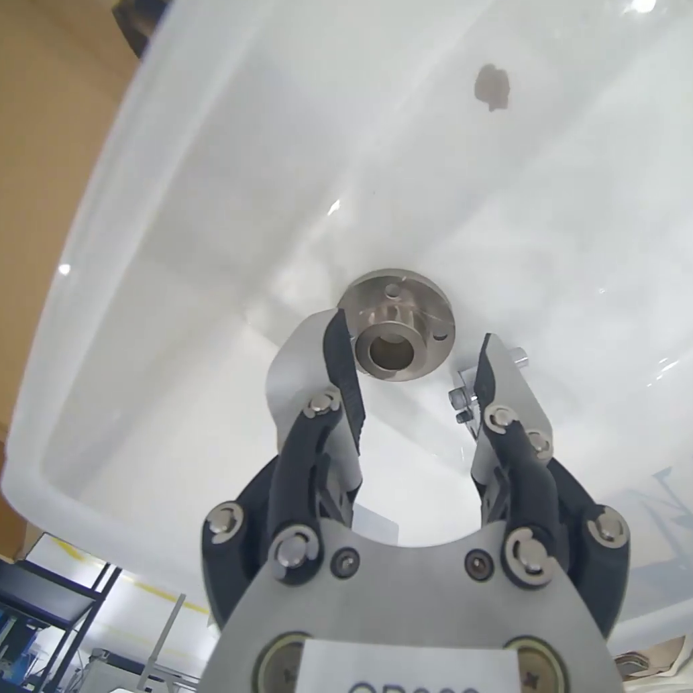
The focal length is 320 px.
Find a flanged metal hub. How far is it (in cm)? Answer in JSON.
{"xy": [397, 320], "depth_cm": 13.3}
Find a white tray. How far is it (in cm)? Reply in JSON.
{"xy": [576, 187], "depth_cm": 11.7}
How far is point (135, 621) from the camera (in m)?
2.386
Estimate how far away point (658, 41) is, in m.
0.091
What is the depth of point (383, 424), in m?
0.184
